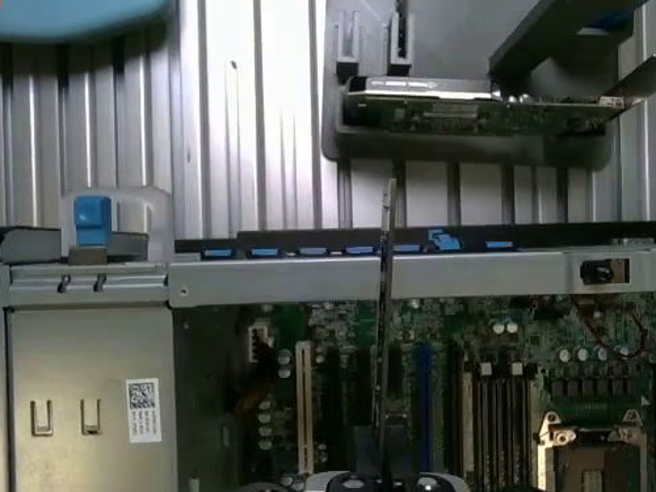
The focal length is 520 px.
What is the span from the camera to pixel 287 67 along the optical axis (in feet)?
1.229

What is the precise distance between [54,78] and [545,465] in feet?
1.457

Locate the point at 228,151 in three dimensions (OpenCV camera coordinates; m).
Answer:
(-0.071, -0.068, 0.374)

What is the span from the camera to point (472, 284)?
0.202 m

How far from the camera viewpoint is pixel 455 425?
351mm

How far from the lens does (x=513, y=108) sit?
29.4 centimetres

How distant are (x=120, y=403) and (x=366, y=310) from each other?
7.33 inches

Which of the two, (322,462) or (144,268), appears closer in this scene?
(144,268)

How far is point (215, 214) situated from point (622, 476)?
34.1cm

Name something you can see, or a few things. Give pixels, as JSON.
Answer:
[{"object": "ram", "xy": [387, 307]}]

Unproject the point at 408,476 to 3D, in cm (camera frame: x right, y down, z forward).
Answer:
(1.6, 4.7, 10.4)

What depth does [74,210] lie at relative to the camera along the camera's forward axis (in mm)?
212

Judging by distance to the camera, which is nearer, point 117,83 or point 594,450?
point 594,450

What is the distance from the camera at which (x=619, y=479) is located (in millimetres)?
353

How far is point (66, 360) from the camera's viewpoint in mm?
207

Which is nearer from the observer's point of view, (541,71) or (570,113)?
(570,113)

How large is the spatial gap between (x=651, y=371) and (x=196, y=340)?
1.024 ft

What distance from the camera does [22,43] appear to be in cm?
37.5
